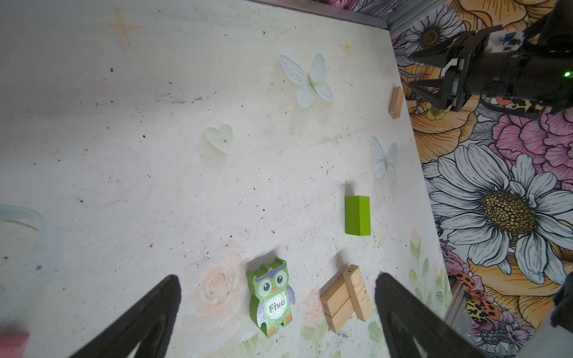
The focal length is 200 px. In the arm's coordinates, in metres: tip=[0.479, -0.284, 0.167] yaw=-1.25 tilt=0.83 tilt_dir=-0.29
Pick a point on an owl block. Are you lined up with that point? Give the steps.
Owl block: at (273, 295)
Where the gripper would land if it went straight down: (202, 245)
Error right in the picture: about 0.080 m
Error up in the picture: about -0.058 m
Picture right, in the arm's axes = (cos(yaw), sin(yaw)) = (cos(-1.25), sin(-1.25)) = (0.315, -0.949)
Picture up, in the arm's axes = (-sin(yaw), cos(yaw)) = (0.949, 0.315)
Move = error right * picture right + error up * picture up = 0.080 * (0.315, -0.949) + (-0.058) * (0.949, 0.315) = (-0.030, -0.094) m
New position = tip + move = (0.479, -0.284) + (-0.030, -0.094) = (0.449, -0.378) m
Length of the move = sqrt((-0.030)^2 + (-0.094)^2) = 0.099 m
Lined up (within 0.02 m)? 0.099 >= 0.02, so no
